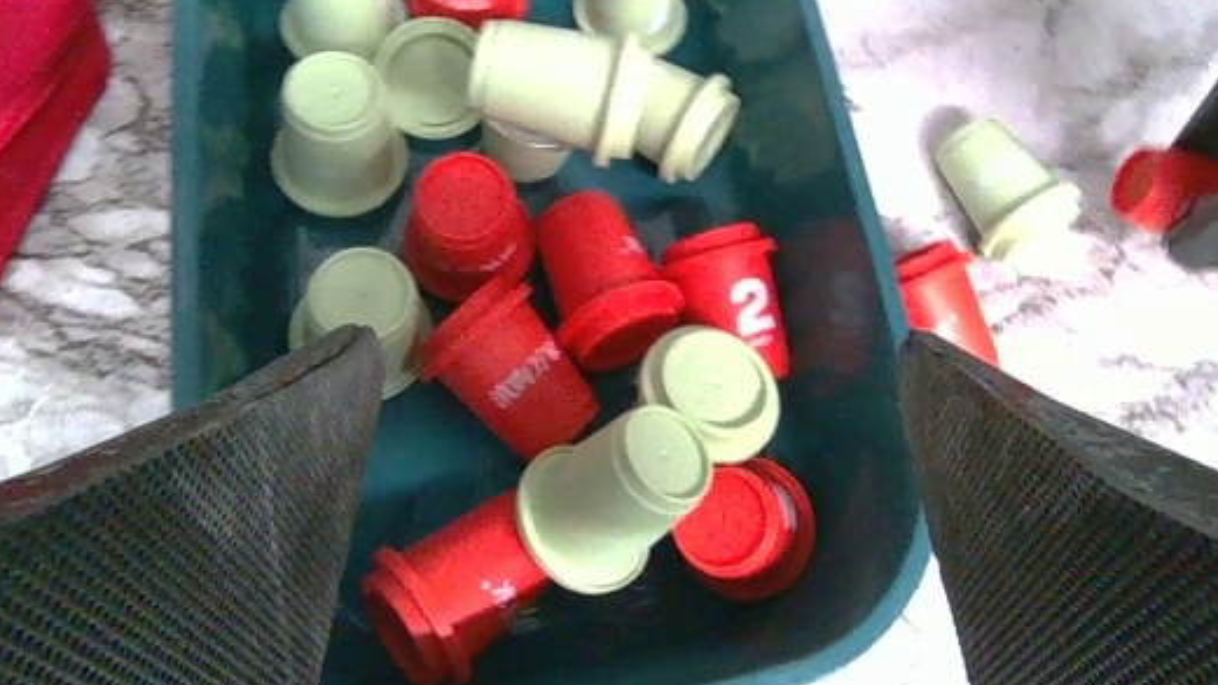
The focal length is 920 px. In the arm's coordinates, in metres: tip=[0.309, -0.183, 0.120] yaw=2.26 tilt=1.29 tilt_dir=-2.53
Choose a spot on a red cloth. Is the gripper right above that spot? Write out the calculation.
Red cloth: pixel (1, 33)
Where the gripper would land: (535, 444)
Error right in the picture ≈ -0.149 m
Error up in the picture ≈ 0.105 m
Picture right, in the arm's axes = (cos(yaw), sin(yaw)) = (cos(2.26), sin(2.26)) = (-0.636, 0.772)
Picture up, in the arm's axes = (-sin(yaw), cos(yaw)) = (-0.772, -0.636)
Move = error right · picture right + error up · picture up = -0.149 · (-0.636, 0.772) + 0.105 · (-0.772, -0.636) = (0.014, -0.182) m
Target = tip + move = (0.309, -0.183) + (0.014, -0.182) = (0.323, -0.365) m
Distance to move = √(0.014² + (-0.182)²) = 0.183 m
Lined up (within 0.02 m)? 0.183 ≥ 0.02, so no
